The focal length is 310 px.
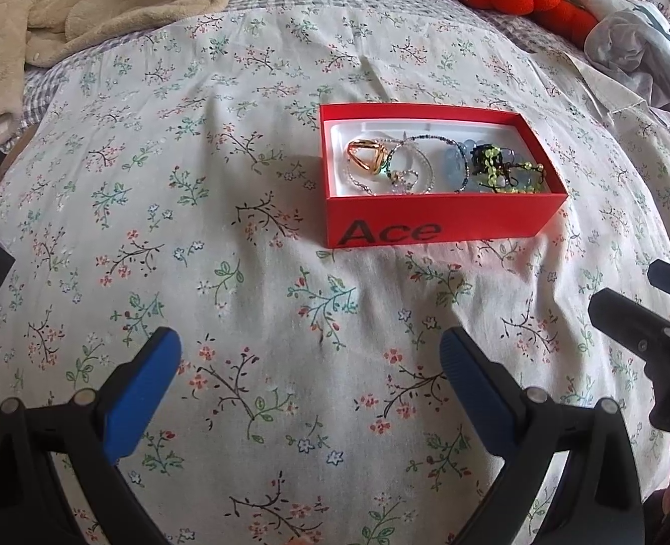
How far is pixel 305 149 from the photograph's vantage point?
25.2cm

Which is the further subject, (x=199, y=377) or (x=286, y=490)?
(x=199, y=377)

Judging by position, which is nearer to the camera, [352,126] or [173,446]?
[173,446]

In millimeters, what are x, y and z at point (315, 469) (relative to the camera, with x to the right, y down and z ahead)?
(-8, 111, 149)

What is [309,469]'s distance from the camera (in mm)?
149

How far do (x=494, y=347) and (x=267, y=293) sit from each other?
0.506 ft

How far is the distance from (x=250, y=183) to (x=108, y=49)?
0.461 metres

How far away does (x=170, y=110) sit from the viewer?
280 millimetres

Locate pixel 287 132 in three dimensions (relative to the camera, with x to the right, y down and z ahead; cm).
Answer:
(-4.2, -12.8, 26.1)

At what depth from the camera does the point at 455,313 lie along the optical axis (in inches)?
7.41

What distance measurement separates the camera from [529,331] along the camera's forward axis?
0.188 meters

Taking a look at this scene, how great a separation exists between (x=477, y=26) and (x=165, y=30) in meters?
0.530

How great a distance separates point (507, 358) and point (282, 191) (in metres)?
0.204

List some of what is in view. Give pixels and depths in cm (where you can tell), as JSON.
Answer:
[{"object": "gold ring", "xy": [364, 156]}, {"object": "red box", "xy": [437, 225], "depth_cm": 19.6}]

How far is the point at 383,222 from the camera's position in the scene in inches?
7.51

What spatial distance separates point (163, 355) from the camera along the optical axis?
9.2cm

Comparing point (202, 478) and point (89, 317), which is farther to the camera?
point (89, 317)

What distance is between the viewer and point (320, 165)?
246 mm
